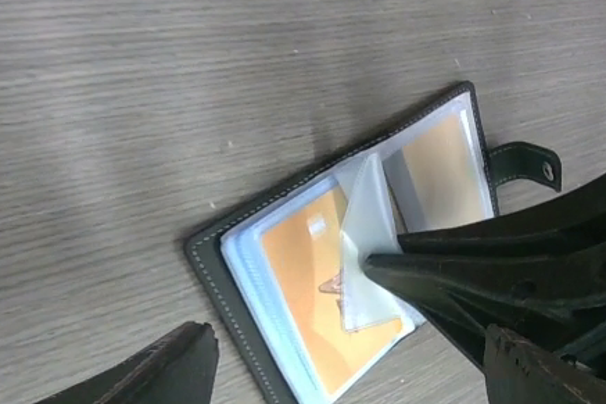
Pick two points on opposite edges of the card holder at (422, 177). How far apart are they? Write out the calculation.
True size ≈ 16.9 cm
Opposite edges: (232, 335), (551, 153)
Size in the image = √((551 − 232)² + (335 − 153)²) = 367 px
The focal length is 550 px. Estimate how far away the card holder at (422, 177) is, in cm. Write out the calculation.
Distance = focal length × true size / size in the image = 550 × 16.9 / 367 = 25.3 cm
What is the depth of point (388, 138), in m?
0.238
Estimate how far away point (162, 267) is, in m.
0.200
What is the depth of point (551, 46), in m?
0.294
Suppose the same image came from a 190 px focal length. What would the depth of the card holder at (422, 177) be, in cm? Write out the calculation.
Distance = focal length × true size / size in the image = 190 × 16.9 / 367 = 8.7 cm
